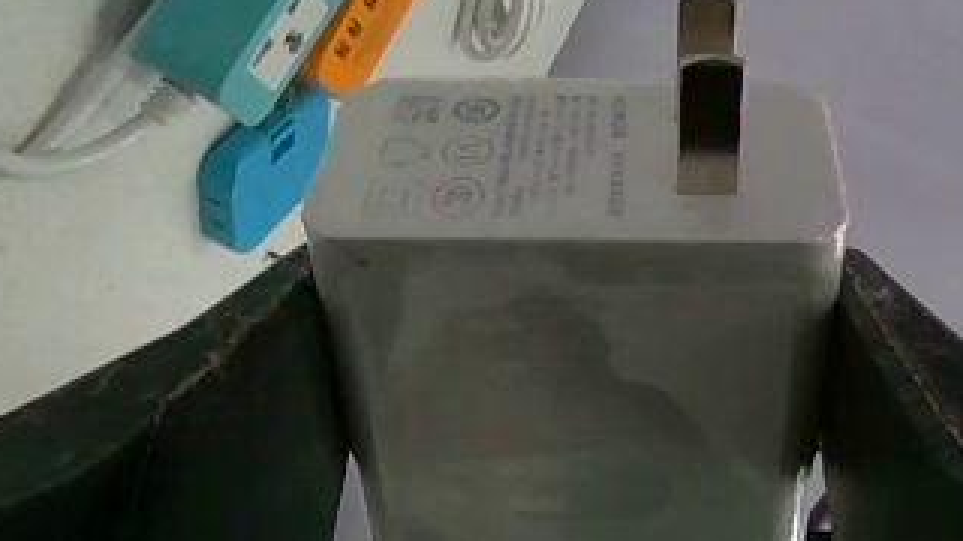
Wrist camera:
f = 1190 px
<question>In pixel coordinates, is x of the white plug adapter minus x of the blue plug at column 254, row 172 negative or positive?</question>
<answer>positive</answer>
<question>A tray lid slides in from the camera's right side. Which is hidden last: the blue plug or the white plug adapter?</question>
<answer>the blue plug</answer>
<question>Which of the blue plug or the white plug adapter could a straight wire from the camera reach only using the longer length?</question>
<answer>the blue plug</answer>
